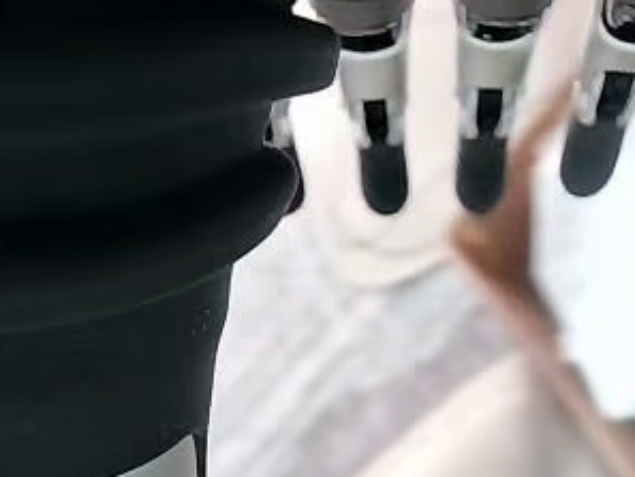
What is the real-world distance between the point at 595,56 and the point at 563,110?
1.157 ft

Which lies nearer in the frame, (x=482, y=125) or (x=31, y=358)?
(x=31, y=358)

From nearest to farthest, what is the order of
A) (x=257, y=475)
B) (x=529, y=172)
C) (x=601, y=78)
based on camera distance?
(x=601, y=78), (x=529, y=172), (x=257, y=475)

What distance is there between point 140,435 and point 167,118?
1.14 inches

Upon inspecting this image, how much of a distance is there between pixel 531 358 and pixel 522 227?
0.12 metres

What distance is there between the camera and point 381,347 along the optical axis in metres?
0.84

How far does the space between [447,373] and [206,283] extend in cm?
71.5

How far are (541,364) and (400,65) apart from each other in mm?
336

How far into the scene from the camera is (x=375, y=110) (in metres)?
0.15

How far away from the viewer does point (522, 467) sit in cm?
37.9

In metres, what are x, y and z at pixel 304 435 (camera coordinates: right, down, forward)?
(-0.018, 0.268, 0.893)

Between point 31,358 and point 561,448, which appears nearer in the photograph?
point 31,358

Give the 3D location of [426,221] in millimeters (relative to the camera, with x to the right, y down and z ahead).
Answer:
(139, -21, 854)

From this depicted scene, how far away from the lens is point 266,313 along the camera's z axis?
41.40 inches

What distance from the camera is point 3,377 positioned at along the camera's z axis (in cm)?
5.6

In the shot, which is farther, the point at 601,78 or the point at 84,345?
the point at 601,78

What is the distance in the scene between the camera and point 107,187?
0.06 m

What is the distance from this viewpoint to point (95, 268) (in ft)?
0.18

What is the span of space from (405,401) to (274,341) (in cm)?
29.1

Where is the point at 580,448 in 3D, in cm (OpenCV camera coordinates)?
(16.3, 12.8, 38.6)

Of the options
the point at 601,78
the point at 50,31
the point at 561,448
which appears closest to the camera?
the point at 50,31

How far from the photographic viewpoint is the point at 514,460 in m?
0.38

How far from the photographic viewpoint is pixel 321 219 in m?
1.02
